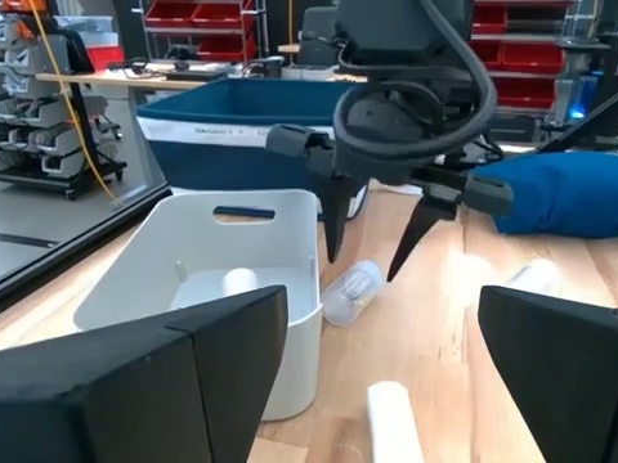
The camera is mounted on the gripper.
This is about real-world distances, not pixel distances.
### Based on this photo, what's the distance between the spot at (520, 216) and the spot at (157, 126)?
424 millimeters

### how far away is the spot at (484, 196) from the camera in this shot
268 millimeters

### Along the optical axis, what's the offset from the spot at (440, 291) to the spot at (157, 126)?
117 millimeters

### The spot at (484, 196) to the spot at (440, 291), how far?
133 millimeters

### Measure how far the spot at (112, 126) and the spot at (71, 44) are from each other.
1119 millimeters

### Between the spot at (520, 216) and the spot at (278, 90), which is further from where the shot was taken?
The spot at (278, 90)

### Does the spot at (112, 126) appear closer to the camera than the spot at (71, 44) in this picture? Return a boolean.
False

